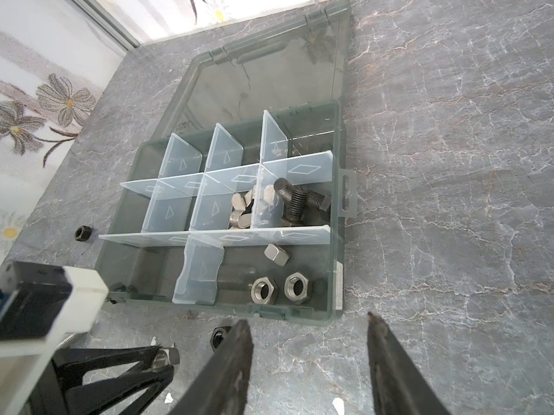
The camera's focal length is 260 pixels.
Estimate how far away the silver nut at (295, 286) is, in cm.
23.3
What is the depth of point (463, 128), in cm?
25.3
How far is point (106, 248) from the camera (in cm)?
31.9
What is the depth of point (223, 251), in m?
0.30
